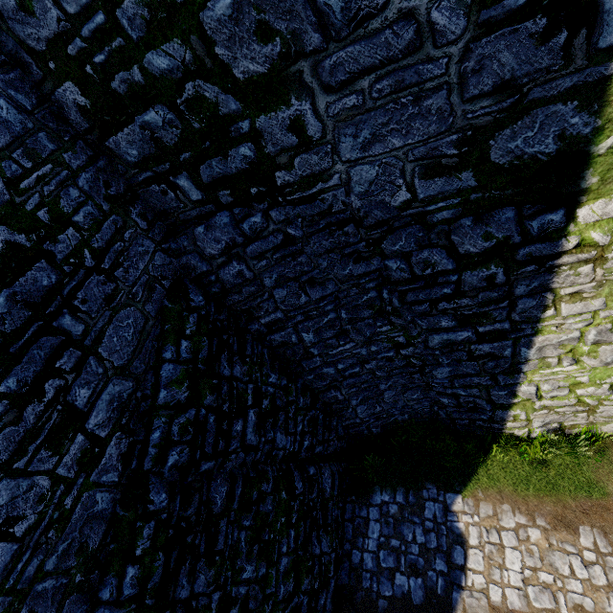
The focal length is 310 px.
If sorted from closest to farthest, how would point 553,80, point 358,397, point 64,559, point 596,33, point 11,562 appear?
point 596,33, point 553,80, point 11,562, point 64,559, point 358,397

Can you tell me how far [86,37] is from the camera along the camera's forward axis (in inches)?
134

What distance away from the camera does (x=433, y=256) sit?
469cm

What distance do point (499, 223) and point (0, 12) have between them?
6372 mm

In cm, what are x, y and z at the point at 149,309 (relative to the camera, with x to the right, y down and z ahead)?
(-255, 5, 500)

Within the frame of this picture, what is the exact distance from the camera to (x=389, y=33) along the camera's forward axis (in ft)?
9.55

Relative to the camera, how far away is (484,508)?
21.8ft

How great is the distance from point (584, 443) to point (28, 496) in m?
9.40

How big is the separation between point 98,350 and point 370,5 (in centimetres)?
501

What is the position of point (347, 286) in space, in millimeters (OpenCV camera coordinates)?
(739, -356, 5562)

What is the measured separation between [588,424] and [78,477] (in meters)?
9.21

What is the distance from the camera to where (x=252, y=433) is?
5.70 metres

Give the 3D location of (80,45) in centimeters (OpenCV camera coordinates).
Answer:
(-256, -296, 347)

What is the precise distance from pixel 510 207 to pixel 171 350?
5.36 meters

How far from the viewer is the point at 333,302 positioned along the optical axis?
19.0 ft

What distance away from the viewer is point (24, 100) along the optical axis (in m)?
3.81

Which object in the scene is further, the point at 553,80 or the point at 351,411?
the point at 351,411

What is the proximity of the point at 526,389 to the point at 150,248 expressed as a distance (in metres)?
7.46

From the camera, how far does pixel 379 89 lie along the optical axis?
10.8ft

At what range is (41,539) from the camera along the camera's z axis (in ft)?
11.3

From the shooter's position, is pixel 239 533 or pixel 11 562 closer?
pixel 11 562

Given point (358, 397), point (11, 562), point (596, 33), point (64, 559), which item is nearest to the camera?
point (596, 33)

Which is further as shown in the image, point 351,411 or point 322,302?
point 351,411
